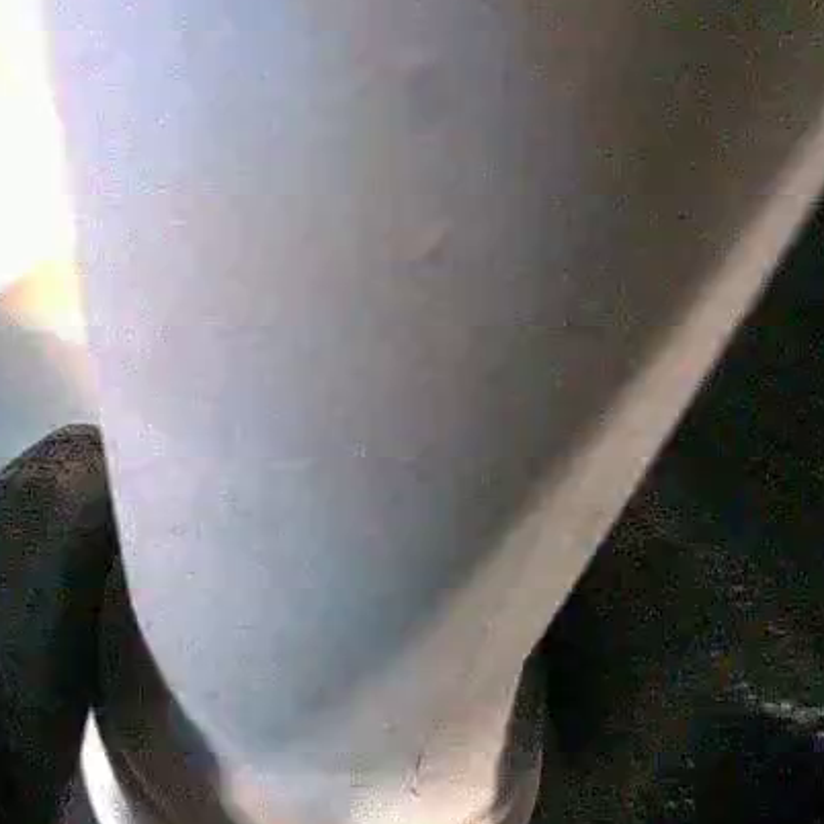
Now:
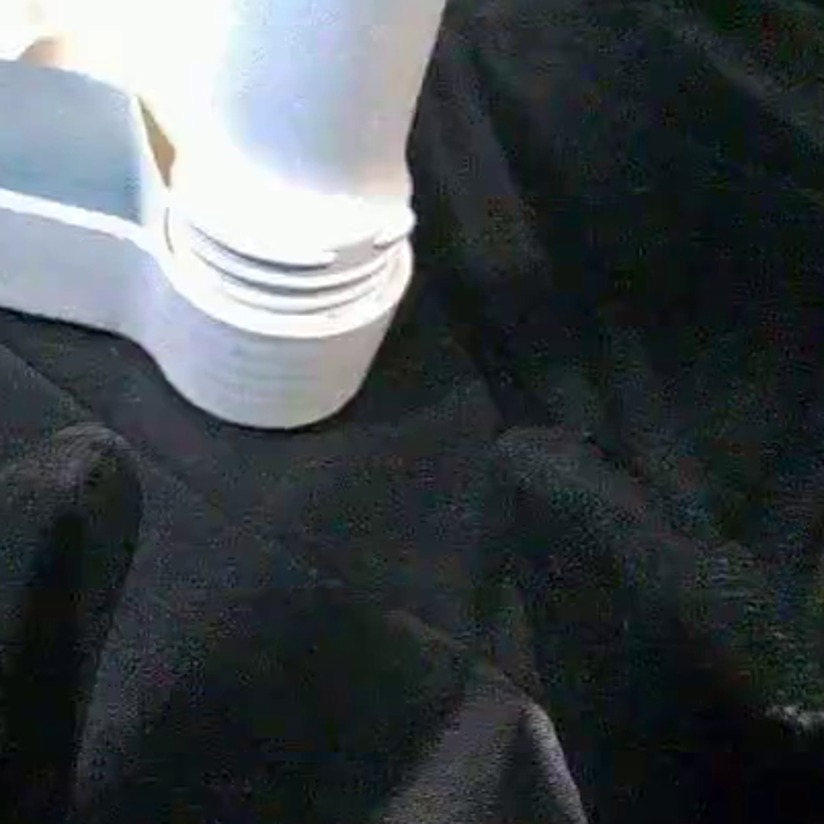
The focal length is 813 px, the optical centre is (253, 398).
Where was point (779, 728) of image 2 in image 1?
on the gripper
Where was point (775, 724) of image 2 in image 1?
on the gripper
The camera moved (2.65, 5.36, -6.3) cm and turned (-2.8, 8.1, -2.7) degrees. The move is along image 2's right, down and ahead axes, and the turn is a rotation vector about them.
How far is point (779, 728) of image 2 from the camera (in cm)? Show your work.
In image 1: it moves with the camera, so can't triangulate
Depth by eye ≈ 6.2 cm
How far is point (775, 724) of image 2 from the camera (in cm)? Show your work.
In image 1: it moves with the camera, so can't triangulate
Depth by eye ≈ 6.2 cm
